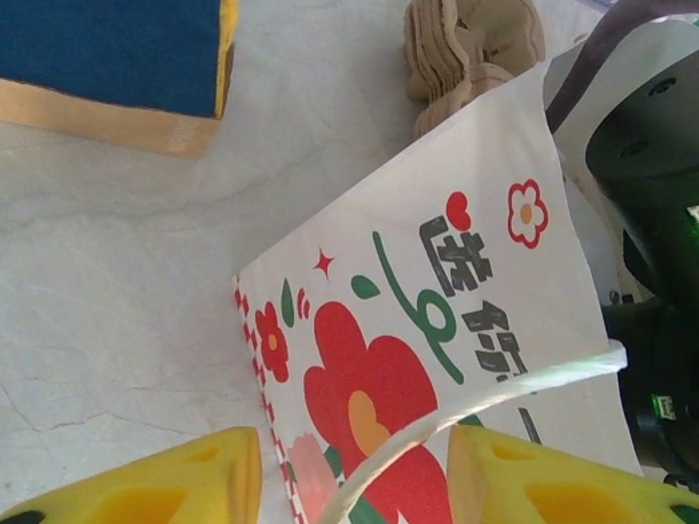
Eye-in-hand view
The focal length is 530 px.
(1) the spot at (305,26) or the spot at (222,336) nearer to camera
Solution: the spot at (222,336)
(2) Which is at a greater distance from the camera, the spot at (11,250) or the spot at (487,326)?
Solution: the spot at (11,250)
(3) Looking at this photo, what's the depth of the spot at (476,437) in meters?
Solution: 0.083 m
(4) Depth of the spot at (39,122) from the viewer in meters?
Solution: 0.303 m
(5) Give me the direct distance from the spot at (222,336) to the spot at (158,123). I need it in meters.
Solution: 0.136 m
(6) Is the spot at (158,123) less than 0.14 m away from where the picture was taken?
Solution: no
